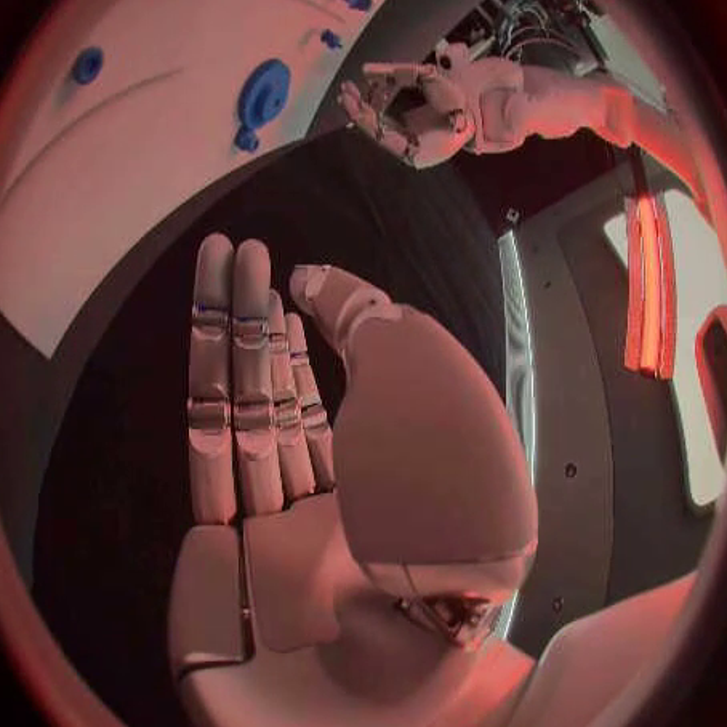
In the depth comparison of the surface at column 239, row 159 and the surface at column 292, row 133, the closer one is the surface at column 239, row 159.
Along the camera's viewing axis, the surface at column 447, row 300 is 46.2 in out.
The surface at column 498, row 234 appears at a camera distance of 96.6 in.
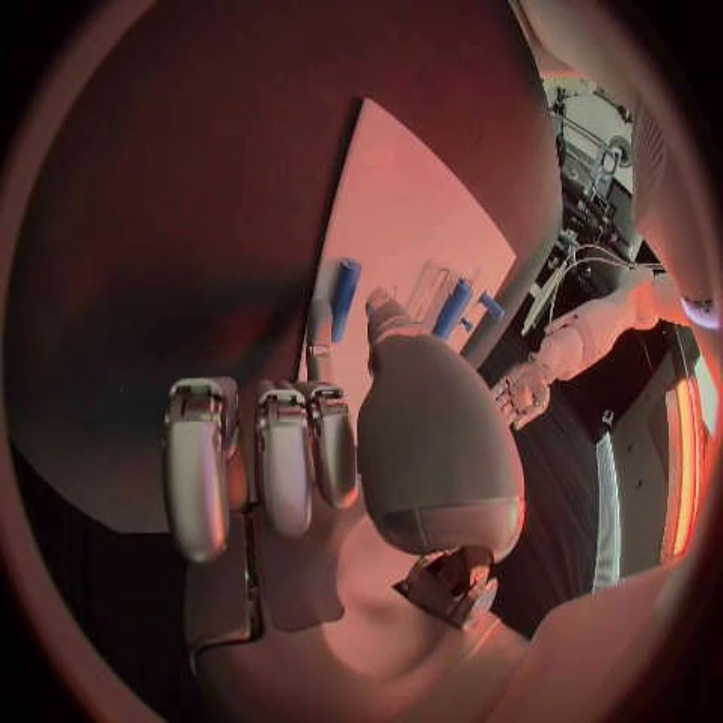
In the depth comparison of the surface at column 427, row 262 and the surface at column 214, row 342, the closer one is the surface at column 214, row 342.
Along the camera's viewing axis, the peg located at column 342, row 295 is 5.2 in out.
The surface at column 259, row 226 appears at a camera distance of 3.6 in.
